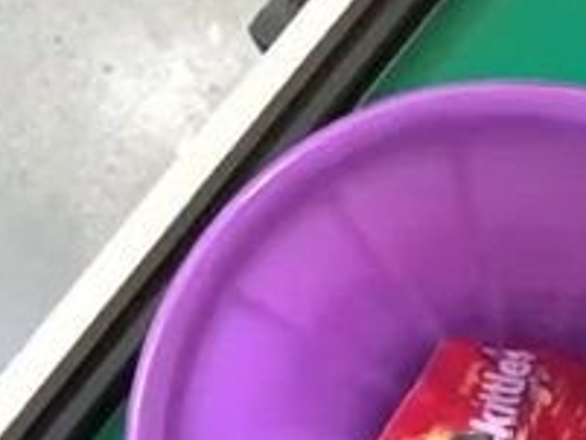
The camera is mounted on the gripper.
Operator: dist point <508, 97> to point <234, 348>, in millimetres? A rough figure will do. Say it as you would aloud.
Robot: ninety millimetres
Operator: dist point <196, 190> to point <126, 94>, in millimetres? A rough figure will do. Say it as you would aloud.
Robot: one thousand twenty-five millimetres
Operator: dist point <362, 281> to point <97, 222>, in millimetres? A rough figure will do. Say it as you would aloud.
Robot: one thousand eighty-eight millimetres
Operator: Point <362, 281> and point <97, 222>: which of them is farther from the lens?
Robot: point <97, 222>
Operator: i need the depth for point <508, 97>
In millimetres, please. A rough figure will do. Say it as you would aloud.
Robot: two hundred twenty-one millimetres
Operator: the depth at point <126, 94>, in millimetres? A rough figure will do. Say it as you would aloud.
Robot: one thousand three hundred sixty-eight millimetres
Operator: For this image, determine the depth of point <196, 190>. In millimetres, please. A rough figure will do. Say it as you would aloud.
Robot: three hundred sixty-nine millimetres
